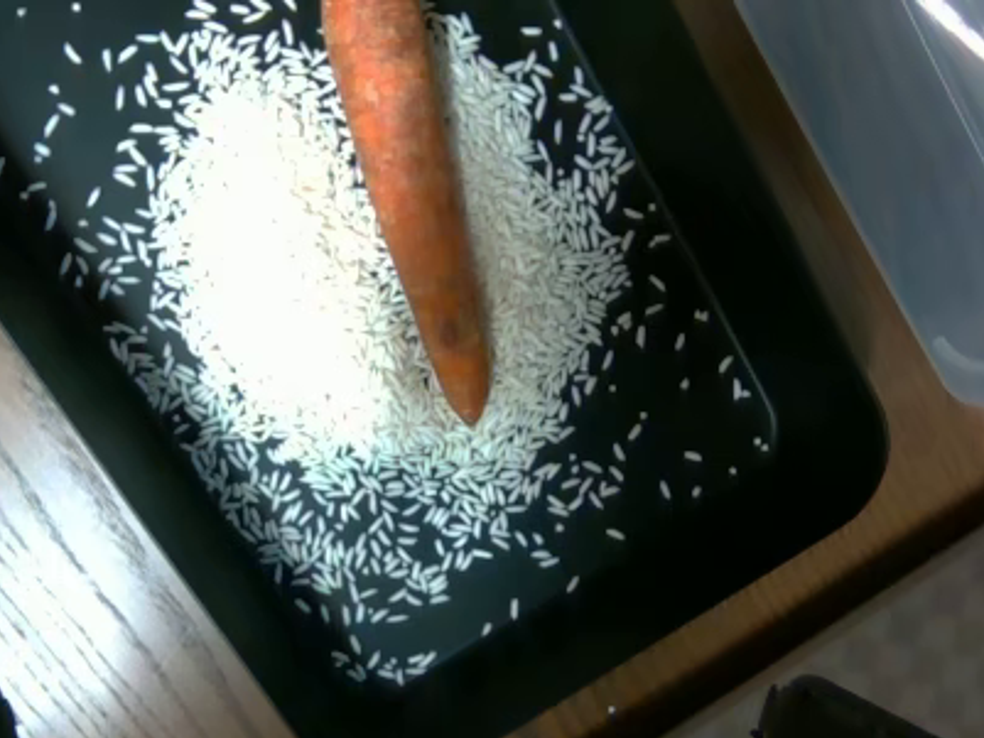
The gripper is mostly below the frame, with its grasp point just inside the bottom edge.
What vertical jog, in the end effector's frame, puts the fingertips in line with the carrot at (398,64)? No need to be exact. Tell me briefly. It's 70 mm up.
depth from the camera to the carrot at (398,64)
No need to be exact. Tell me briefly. The carrot lies at roughly 206 mm from the camera.
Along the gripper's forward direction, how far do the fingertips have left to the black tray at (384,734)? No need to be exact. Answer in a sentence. In the gripper's forward direction, the gap from the tips to the black tray at (384,734) measures 114 mm.
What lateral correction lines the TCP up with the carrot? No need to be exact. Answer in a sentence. The TCP must translate sideways to align with the carrot, by 4 mm right.
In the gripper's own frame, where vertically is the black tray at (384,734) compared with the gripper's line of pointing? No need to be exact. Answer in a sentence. The gripper's vertical error to the black tray at (384,734), expressed in its own frame, is 121 mm down.
